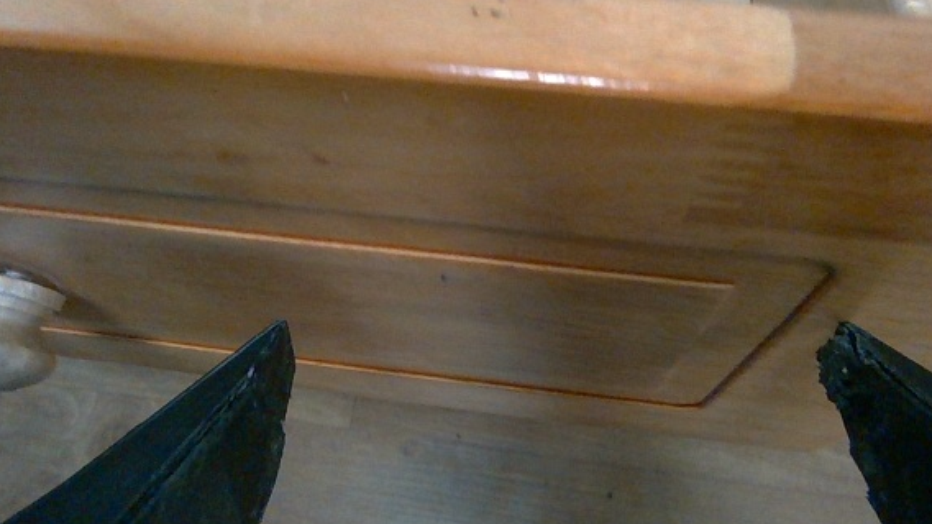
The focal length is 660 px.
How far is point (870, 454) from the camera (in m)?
0.09
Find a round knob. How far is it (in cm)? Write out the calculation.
Pixel: (4, 321)
Endpoints: (18, 275), (18, 388)
Size in the image = 388 − 275 = 113 px
Physical size ≈ 2.2 cm
Distance from the camera = focal length × physical size / size in the image = 660 × 2.2 / 113 = 12.8 cm
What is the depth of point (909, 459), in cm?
8.1
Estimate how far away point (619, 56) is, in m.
0.07
